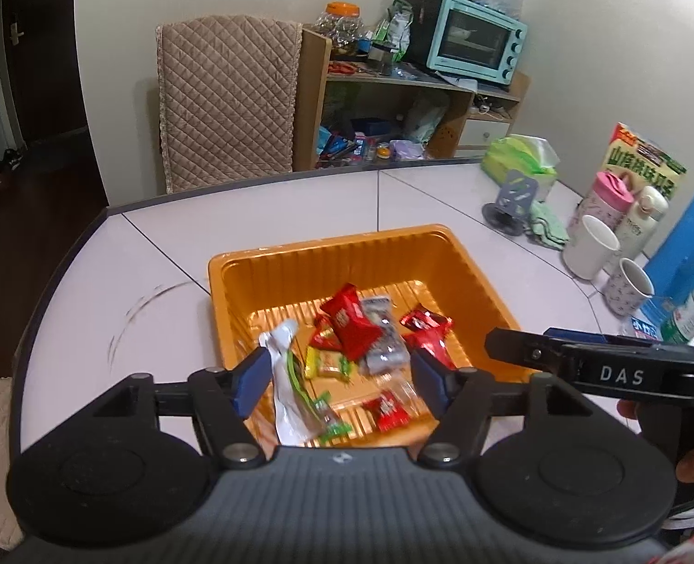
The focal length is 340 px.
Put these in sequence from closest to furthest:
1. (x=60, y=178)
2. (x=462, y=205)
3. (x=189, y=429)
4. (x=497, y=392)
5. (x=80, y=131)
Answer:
(x=497, y=392) → (x=189, y=429) → (x=462, y=205) → (x=60, y=178) → (x=80, y=131)

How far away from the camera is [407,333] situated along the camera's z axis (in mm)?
348

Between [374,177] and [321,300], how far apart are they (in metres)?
0.29

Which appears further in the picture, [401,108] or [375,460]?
[401,108]

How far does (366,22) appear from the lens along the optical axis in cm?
103.7

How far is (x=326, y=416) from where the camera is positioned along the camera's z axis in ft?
0.92

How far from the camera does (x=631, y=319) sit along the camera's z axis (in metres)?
0.41

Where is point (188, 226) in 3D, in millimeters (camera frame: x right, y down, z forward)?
(-216, -75, 428)

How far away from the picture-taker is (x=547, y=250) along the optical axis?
53.4 centimetres

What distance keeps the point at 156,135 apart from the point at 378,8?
3.225ft

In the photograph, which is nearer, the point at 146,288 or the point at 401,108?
the point at 146,288

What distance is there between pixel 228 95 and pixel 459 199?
0.75 metres

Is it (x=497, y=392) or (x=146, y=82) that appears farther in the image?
(x=146, y=82)

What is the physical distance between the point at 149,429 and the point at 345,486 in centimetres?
4.4

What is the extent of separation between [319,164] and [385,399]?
932 mm

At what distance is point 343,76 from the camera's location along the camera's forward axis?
0.83 m

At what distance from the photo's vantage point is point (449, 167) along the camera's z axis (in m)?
0.66

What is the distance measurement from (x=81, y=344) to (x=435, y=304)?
1.364 ft

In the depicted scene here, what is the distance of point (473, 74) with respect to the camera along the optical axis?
3.524 ft

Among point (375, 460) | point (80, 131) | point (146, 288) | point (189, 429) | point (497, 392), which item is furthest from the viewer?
point (80, 131)

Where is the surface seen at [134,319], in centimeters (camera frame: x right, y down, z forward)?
(-23.3, 4.2, 32.4)

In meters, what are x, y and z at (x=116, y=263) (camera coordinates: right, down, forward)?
(-0.294, -0.021, 0.366)

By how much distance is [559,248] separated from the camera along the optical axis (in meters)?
0.53
